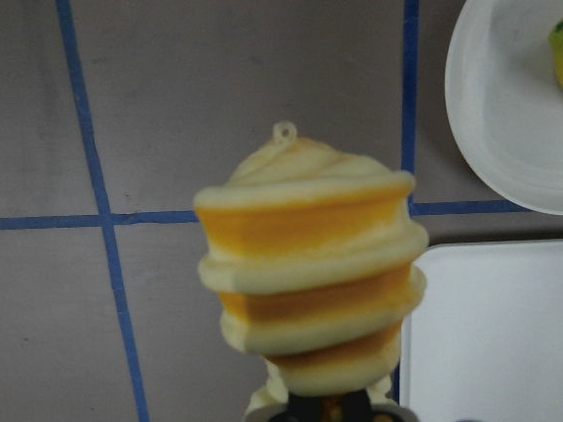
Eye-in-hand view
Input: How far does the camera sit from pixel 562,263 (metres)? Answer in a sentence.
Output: The z-distance from the camera to pixel 562,263 is 0.361 metres.
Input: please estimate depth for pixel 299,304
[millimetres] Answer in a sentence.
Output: Along the camera's viewing axis, pixel 299,304 is 103 millimetres out.
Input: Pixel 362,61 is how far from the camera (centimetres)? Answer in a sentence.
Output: In this image, the depth of pixel 362,61 is roughly 32.2 centimetres.
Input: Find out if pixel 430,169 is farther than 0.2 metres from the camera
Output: yes
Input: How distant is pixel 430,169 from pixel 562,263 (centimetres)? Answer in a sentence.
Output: The segment joining pixel 562,263 and pixel 430,169 has a length of 13.5 centimetres.
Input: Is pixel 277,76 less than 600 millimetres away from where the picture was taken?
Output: yes
